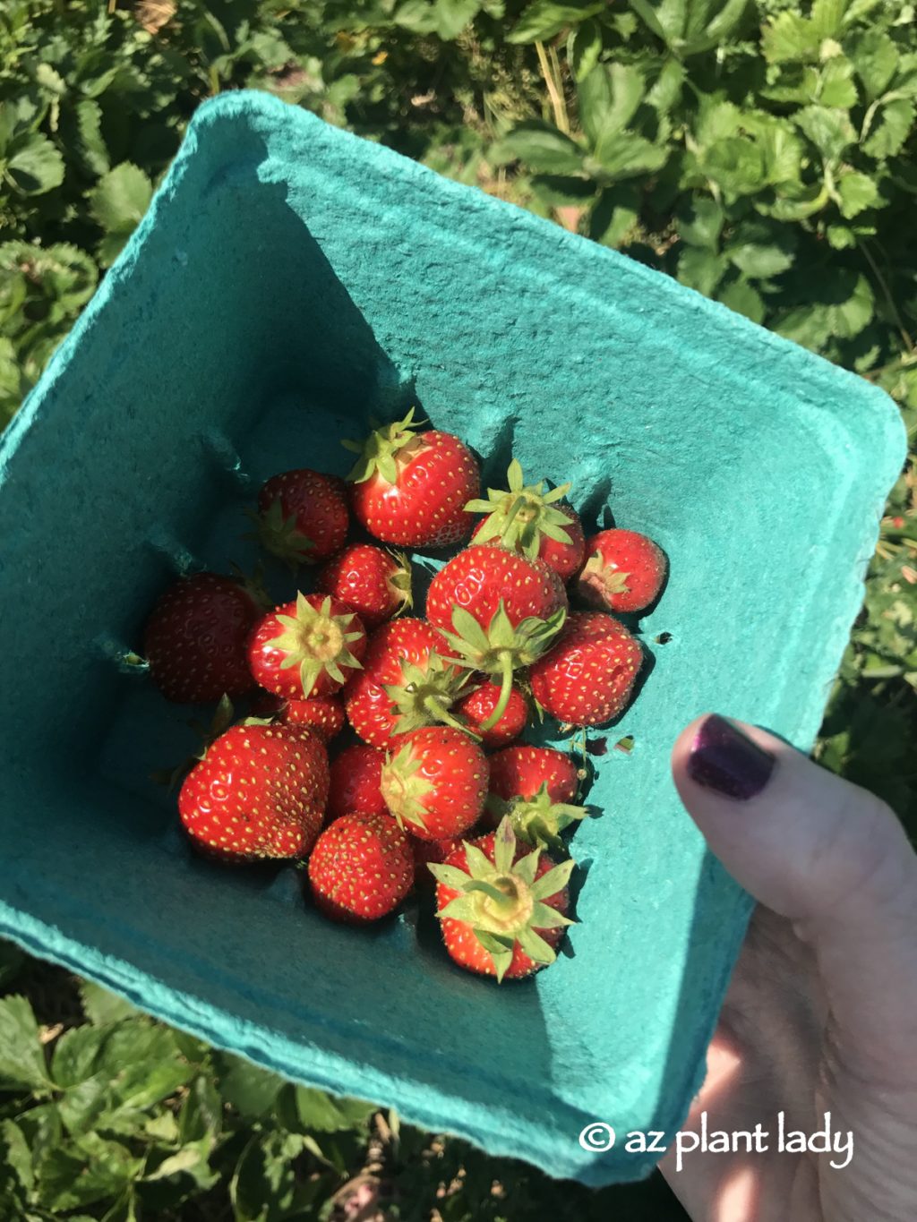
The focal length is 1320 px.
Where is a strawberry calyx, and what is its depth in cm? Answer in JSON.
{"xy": [505, 898], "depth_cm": 29.4}
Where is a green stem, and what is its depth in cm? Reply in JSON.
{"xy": [502, 690], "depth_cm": 30.6}
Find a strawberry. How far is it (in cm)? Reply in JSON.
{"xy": [495, 612], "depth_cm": 30.7}
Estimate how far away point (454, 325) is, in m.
0.31
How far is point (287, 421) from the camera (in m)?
0.36
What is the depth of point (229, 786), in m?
0.30
